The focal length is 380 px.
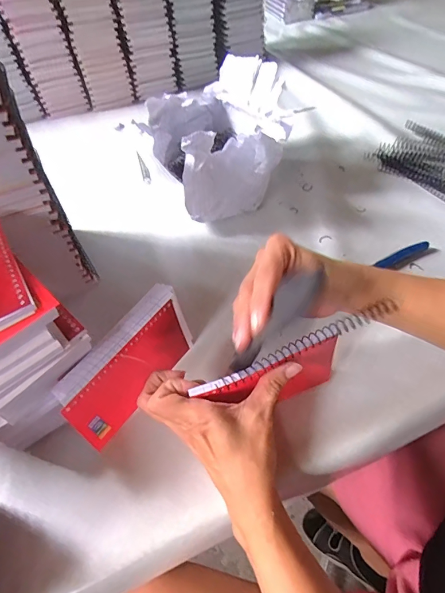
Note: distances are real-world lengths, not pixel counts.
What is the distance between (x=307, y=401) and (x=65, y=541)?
234 mm

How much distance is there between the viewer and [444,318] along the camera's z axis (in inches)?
12.60

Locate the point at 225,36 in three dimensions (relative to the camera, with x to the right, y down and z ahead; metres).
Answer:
(0.005, -0.529, 0.770)

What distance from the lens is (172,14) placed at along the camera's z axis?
70.5cm

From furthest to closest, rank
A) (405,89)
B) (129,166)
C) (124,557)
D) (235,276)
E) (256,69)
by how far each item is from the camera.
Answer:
(405,89), (129,166), (256,69), (235,276), (124,557)

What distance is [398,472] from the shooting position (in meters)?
0.439

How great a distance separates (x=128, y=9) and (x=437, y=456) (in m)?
0.836

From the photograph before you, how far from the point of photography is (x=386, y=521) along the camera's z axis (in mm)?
436

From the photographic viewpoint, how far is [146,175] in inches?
23.41

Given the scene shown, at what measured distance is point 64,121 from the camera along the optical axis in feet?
2.448

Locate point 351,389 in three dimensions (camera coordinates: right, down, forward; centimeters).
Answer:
(12.3, 8.9, 35.9)

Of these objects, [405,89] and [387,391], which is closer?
[387,391]

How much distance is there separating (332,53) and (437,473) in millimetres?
868

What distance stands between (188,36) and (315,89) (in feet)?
0.879

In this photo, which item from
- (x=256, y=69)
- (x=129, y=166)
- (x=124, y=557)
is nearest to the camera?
(x=124, y=557)

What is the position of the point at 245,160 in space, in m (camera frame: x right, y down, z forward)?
(0.029, -0.169, 0.470)

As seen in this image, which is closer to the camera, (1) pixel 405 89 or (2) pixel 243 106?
(2) pixel 243 106

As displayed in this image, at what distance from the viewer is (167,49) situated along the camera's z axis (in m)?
0.728

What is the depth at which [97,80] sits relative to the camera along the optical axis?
73.0cm

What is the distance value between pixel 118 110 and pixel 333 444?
0.731 metres

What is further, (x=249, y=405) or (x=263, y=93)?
(x=263, y=93)

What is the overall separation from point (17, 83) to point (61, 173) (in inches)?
7.43

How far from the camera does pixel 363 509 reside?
1.523 feet
